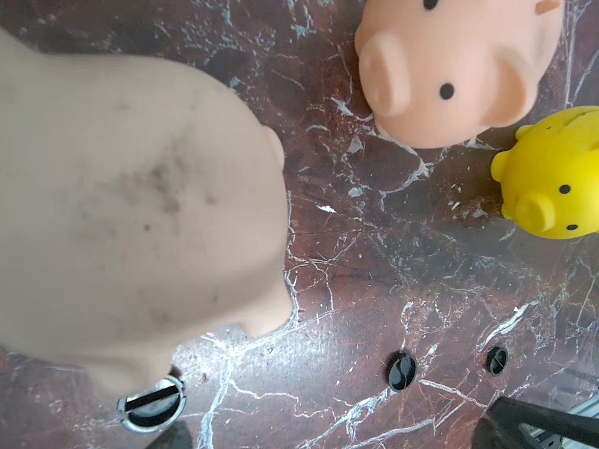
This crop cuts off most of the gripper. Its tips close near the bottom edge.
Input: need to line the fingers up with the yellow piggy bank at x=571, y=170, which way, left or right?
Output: Right.
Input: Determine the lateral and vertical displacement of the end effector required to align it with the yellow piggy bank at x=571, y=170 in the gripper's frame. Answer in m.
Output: Right 0.19 m, up 0.04 m.
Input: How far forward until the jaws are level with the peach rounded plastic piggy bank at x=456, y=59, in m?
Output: 0.11 m.
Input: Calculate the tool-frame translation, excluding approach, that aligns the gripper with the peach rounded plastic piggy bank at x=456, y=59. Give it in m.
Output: Right 0.06 m, up 0.11 m.
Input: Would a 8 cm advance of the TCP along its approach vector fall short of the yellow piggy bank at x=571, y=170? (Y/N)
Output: Y.
